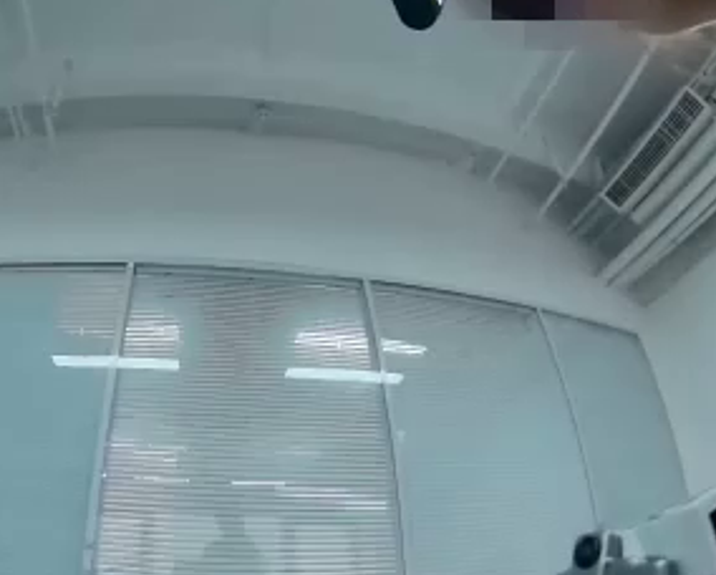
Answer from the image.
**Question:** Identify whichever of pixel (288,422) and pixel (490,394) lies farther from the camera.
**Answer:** Looks like pixel (490,394).

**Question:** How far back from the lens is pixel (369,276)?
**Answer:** That's 1.91 metres.

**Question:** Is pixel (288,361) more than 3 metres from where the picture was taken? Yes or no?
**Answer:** no

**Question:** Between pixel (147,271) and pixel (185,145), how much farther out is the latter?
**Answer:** 0.66 metres.

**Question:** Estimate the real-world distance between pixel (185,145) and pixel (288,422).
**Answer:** Approximately 1.80 metres.

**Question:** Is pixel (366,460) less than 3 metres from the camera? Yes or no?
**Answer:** yes

